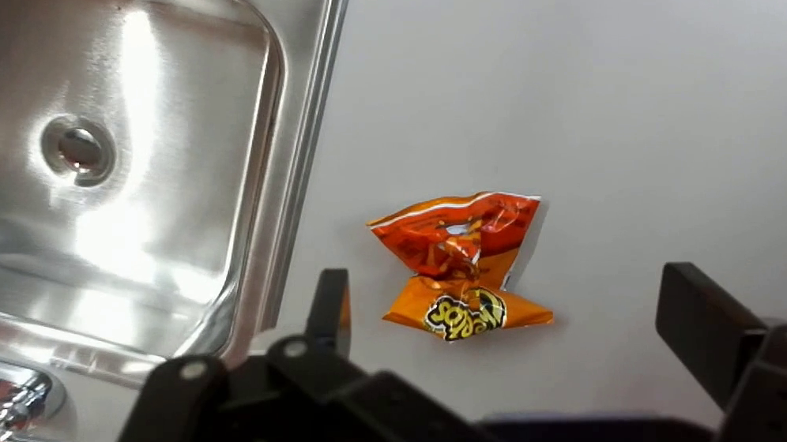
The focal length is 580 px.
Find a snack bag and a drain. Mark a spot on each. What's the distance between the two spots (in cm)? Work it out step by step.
Snack bag: at (455, 236), depth ≈ 37.5 cm
Drain: at (79, 153), depth ≈ 54.4 cm
Gap in the image plane ≈ 34.5 cm
Depth gap = 54.4 - 37.5 = 16.9 cm
Straight-line distance = √(gap in the image plane² + depth gap²) = √(34.5² + 16.9²) = 38.4 cm
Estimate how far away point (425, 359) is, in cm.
45.8
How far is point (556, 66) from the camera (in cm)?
38.0
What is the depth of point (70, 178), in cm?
55.2
